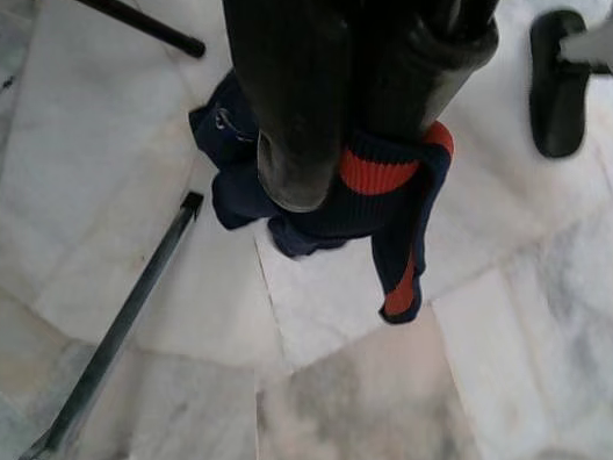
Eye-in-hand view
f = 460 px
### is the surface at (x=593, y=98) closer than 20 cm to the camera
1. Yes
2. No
2. No

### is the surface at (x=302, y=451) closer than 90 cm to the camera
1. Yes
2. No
1. Yes

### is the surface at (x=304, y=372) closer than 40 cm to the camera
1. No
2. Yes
1. No

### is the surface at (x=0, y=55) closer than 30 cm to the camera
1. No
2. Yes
1. No

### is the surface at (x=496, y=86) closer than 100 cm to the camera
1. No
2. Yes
2. Yes

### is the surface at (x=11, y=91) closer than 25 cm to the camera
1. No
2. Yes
1. No

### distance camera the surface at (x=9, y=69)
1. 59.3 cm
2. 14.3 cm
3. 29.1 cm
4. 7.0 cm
1. 59.3 cm

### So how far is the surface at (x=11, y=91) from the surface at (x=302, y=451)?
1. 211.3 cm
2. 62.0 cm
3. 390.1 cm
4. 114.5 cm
2. 62.0 cm

